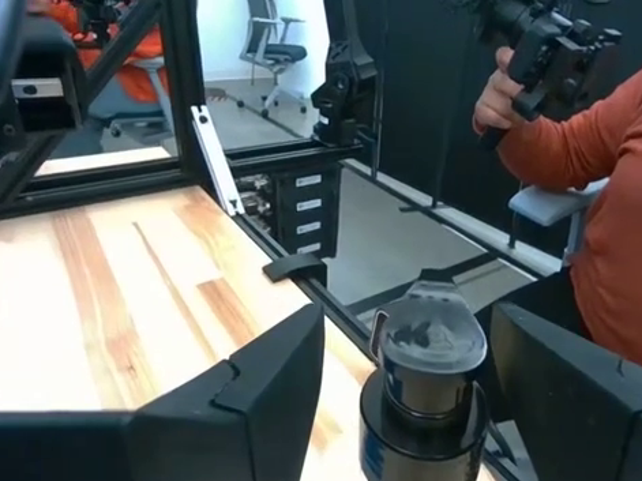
What's the distance from the claw tips to the black cap seen at 430,338 (centimeters)? 2.1
